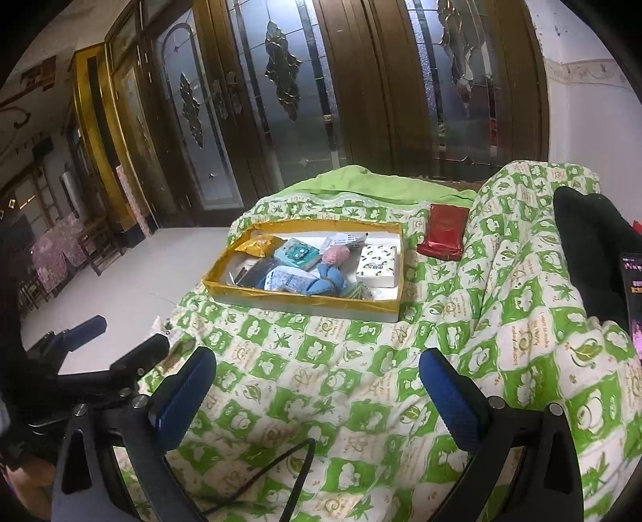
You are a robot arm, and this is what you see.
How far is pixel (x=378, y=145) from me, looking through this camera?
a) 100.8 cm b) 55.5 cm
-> a
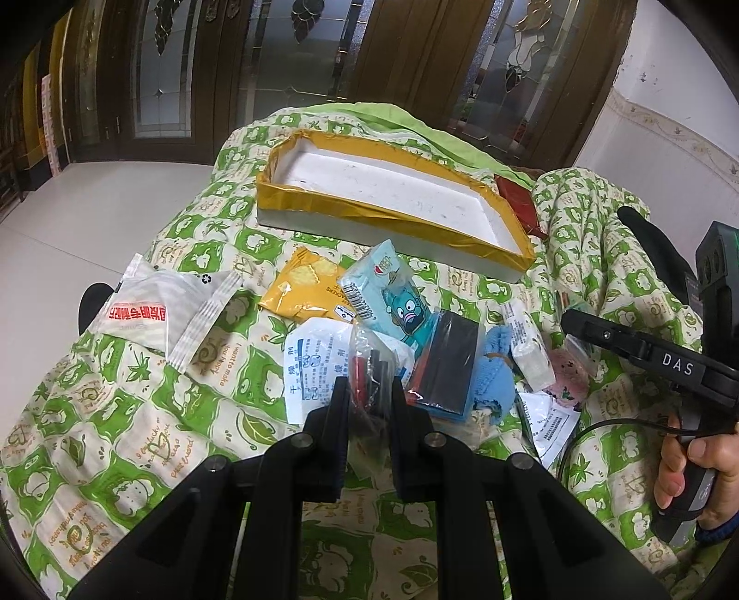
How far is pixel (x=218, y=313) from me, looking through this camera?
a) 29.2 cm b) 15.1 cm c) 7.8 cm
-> b
